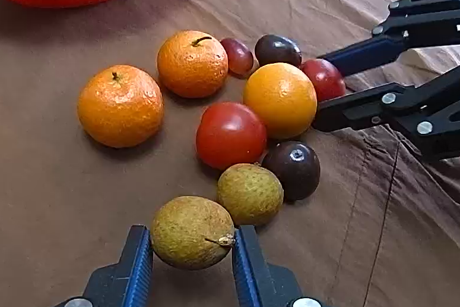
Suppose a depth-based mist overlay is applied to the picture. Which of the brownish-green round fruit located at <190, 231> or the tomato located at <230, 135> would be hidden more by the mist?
the tomato
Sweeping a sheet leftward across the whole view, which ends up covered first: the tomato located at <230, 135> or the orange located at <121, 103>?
the tomato
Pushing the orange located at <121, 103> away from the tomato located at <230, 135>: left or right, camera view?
left
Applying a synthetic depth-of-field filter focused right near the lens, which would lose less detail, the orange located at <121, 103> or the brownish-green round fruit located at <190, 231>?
the brownish-green round fruit
